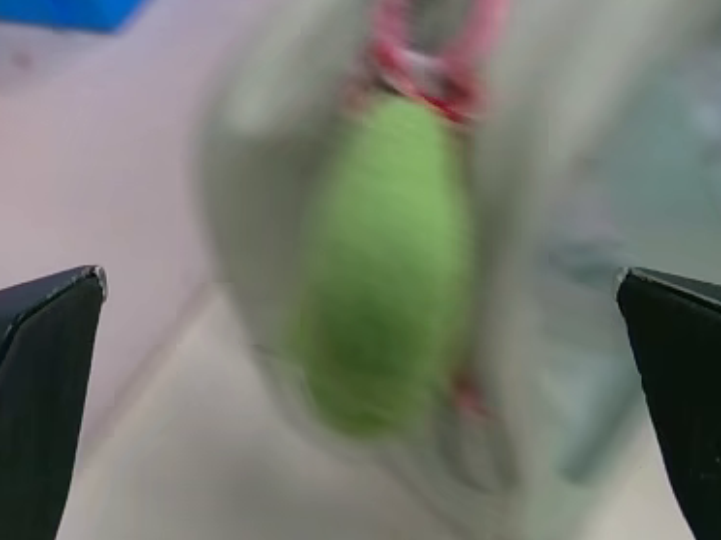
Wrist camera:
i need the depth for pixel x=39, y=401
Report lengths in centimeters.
Around 7.6 cm.

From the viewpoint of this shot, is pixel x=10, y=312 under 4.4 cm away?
no

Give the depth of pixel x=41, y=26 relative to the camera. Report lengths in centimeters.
Maybe 45.7 cm.

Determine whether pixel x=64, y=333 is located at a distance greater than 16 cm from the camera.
no

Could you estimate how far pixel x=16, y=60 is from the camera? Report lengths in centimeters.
It's roughly 44.7 cm from the lens.

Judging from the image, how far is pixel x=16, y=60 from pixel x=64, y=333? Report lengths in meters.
About 0.423 m.

